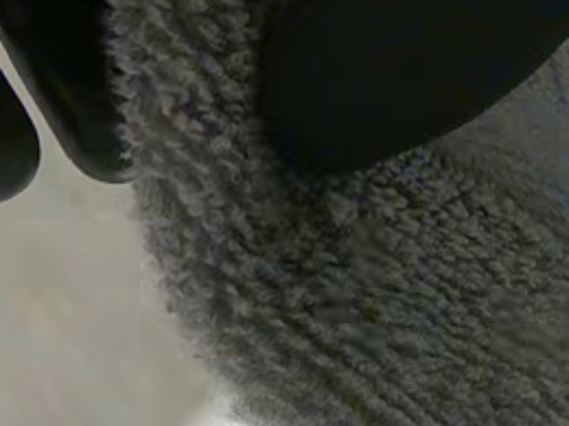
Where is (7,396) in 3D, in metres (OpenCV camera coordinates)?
(-0.193, 0.128, 0.586)

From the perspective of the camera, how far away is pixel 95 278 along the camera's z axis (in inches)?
23.57

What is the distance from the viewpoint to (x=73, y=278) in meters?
0.59

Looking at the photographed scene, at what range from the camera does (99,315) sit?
60.3 centimetres

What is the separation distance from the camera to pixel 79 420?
1.985 feet

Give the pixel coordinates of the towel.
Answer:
(561, 383)

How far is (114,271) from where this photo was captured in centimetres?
60.3

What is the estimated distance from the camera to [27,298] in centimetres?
58.3

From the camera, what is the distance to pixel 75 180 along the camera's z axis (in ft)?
1.92

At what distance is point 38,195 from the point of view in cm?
57.9
